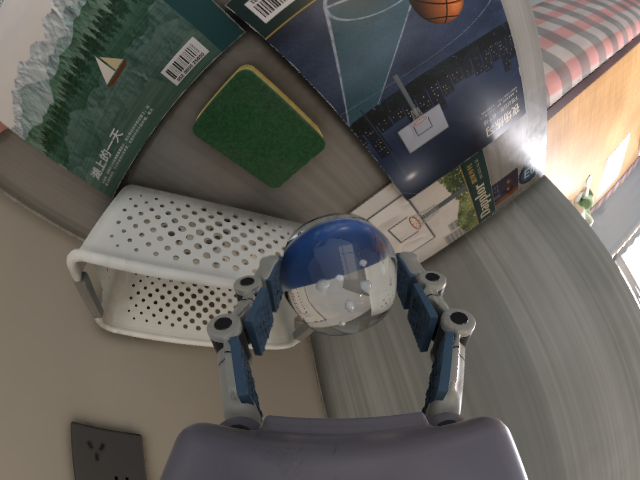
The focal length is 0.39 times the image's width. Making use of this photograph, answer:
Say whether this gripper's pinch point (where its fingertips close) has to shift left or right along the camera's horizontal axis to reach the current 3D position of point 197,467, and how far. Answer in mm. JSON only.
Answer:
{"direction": "left", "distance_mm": 35}

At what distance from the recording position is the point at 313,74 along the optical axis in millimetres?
163

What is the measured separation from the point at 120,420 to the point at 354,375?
1.302ft

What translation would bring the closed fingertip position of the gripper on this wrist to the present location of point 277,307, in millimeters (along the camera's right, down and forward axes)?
(-35, 13, -5)

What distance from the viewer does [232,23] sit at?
12.3 cm

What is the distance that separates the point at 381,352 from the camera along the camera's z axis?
41.5 centimetres

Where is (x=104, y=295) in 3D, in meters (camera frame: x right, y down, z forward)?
(-0.245, 0.063, 0.202)

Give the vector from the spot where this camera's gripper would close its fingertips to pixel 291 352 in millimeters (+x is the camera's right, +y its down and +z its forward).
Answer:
(-68, 202, 324)

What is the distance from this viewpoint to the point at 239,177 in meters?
0.236

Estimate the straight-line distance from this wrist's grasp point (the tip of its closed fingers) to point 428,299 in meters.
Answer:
0.052

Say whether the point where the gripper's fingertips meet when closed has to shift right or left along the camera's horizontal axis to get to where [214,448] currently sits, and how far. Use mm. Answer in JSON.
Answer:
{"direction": "left", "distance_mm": 32}

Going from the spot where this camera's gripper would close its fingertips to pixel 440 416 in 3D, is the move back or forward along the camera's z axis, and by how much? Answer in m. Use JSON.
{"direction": "back", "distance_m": 0.088}

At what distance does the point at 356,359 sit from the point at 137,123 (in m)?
0.491

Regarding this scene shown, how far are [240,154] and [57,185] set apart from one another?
9.40 inches

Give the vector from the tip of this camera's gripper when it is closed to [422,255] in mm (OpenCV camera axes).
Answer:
(172, 4, 280)

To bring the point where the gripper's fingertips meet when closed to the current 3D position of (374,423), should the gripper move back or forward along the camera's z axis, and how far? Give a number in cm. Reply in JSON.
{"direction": "back", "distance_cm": 9.3}

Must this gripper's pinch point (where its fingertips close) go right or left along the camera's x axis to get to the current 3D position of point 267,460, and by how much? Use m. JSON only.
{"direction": "left", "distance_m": 0.021}

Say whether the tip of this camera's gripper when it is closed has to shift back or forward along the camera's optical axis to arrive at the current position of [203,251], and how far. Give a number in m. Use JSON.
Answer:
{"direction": "forward", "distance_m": 0.057}

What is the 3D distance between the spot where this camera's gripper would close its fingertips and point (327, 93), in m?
0.148

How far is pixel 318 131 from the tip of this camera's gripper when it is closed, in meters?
0.129
